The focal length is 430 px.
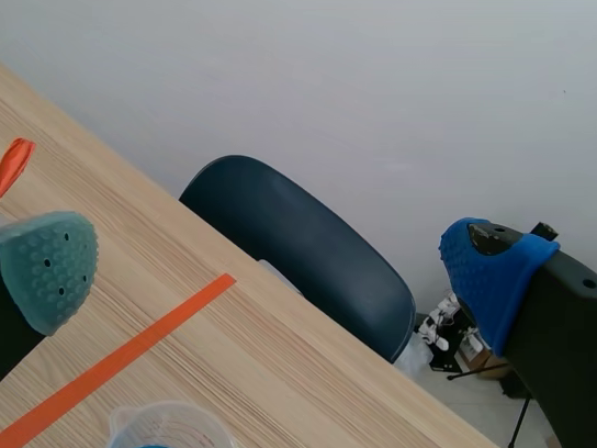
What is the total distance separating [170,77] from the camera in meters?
1.137

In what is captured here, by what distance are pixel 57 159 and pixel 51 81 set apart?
1.908 ft

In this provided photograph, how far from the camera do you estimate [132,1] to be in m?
0.992

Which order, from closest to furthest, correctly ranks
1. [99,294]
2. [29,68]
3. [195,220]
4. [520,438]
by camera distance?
[99,294] → [195,220] → [29,68] → [520,438]

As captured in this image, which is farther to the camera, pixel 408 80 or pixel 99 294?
pixel 408 80

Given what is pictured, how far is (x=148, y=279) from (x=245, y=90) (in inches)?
32.75

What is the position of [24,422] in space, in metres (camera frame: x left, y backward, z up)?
(0.218, -0.344, -0.158)

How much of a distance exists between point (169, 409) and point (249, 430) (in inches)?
5.61

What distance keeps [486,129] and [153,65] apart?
109.8 cm

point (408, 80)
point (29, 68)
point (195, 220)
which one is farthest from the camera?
point (408, 80)

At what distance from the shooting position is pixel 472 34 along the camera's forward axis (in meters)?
1.242

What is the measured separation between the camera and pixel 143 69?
1.102 metres

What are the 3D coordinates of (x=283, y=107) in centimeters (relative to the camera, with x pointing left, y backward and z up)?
(4.4, -128.5, 35.0)

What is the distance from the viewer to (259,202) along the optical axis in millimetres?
726

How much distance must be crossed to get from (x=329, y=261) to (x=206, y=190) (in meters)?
0.245

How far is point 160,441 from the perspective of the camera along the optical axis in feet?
1.106

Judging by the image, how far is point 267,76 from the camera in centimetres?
121.1

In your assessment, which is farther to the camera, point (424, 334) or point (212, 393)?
point (424, 334)

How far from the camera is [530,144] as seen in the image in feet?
5.103

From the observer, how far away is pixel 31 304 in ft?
0.300

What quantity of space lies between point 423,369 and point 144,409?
2240 millimetres

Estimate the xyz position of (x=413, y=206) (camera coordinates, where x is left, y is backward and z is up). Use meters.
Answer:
(-0.444, -1.653, 0.066)

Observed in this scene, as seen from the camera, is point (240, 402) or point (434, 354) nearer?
point (240, 402)
